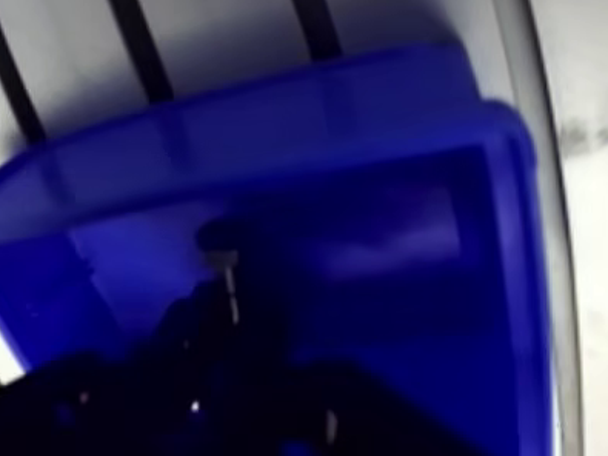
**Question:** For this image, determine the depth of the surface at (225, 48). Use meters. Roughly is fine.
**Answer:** 0.16 meters

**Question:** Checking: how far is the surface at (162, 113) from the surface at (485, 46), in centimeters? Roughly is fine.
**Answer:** 9 centimeters

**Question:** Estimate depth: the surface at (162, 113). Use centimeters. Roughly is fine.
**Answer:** 15 centimeters

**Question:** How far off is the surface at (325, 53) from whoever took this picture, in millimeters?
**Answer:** 155 millimeters

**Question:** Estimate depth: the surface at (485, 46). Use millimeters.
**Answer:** 142 millimeters

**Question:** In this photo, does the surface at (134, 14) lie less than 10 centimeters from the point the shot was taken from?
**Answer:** no

